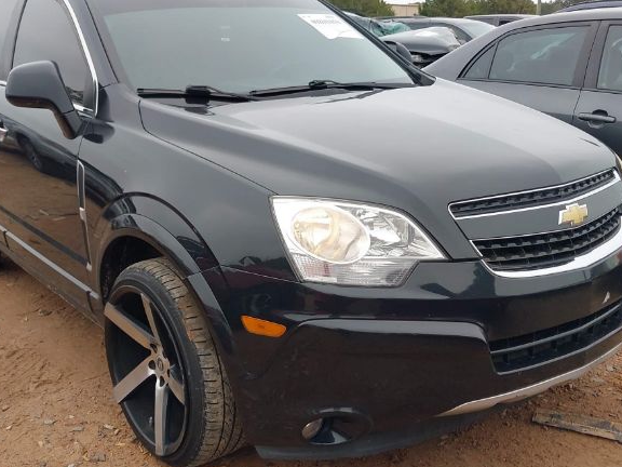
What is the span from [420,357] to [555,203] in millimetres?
685

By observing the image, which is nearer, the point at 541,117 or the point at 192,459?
the point at 192,459

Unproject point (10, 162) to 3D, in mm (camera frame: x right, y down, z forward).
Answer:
(-1460, -345, 3575)

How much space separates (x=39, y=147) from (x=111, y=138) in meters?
0.64

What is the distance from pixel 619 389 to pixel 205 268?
6.52 ft

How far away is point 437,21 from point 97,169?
1230cm

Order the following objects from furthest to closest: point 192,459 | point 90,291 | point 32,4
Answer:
point 32,4
point 90,291
point 192,459

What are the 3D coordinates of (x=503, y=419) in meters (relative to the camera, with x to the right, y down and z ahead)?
(0.76, 0.74, 3.03)

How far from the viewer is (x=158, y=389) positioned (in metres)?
2.62

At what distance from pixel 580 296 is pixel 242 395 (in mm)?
1072

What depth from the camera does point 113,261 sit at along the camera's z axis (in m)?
2.89

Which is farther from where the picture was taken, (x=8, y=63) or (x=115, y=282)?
(x=8, y=63)

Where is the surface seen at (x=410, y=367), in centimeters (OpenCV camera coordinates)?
(28, 38, 214)

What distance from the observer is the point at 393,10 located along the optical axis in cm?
6029

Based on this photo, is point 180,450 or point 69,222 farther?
point 69,222

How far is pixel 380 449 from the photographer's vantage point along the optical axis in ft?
7.45

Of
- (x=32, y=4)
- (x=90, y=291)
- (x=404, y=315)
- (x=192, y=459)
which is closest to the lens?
(x=404, y=315)

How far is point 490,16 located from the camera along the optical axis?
17401 mm

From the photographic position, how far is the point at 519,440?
2896 mm

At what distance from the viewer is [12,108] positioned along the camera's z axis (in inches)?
140

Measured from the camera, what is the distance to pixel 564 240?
241cm

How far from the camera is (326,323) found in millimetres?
2107

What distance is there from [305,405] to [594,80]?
336 cm
